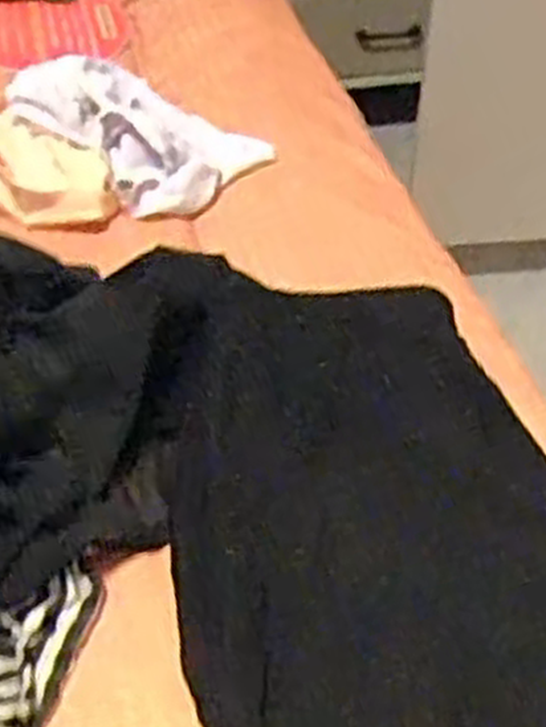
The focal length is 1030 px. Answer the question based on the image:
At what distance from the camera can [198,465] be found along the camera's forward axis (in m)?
0.659

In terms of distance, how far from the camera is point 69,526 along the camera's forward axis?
2.032ft

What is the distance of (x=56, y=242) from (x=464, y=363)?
0.382 m

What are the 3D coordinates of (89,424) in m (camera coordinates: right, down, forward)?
(-0.116, 0.039, 0.654)

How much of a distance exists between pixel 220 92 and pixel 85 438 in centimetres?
55.3

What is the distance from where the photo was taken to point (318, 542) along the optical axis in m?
0.630

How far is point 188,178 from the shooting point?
912 mm

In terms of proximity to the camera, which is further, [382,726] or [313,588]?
[313,588]

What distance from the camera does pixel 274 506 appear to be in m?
0.645

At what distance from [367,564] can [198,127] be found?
499 mm

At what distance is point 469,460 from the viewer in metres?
0.654

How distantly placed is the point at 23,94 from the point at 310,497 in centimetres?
54.2

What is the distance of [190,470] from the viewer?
0.656m

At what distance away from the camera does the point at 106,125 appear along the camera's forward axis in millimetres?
922

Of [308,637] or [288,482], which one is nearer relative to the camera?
[308,637]

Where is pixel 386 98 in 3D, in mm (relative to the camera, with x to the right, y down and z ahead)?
(232, -539, 2133)

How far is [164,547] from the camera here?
24.59 inches

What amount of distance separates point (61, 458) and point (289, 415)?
151 mm

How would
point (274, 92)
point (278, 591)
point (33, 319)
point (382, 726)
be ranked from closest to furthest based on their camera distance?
point (382, 726)
point (278, 591)
point (33, 319)
point (274, 92)

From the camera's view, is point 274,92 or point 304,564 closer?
point 304,564

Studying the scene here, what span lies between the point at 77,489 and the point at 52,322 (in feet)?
0.374

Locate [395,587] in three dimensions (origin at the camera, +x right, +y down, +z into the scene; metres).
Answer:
(0.073, 0.133, 0.602)

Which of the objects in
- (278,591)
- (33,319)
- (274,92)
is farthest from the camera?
(274,92)
